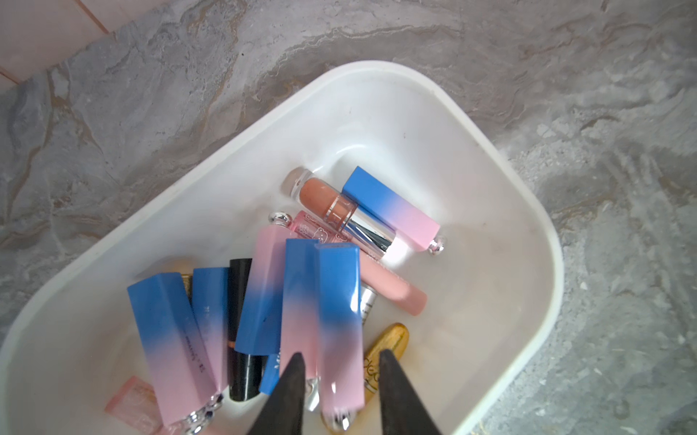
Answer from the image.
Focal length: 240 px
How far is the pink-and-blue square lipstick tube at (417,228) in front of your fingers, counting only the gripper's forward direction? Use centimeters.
8.3 cm along the approach axis.
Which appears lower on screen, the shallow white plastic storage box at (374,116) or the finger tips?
In the photo, the finger tips appear lower than the shallow white plastic storage box at (374,116).
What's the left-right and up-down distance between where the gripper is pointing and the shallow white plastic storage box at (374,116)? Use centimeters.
You'd go 2.1 cm to the right and 7.3 cm up.
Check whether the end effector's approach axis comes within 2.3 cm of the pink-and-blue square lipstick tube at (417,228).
nope
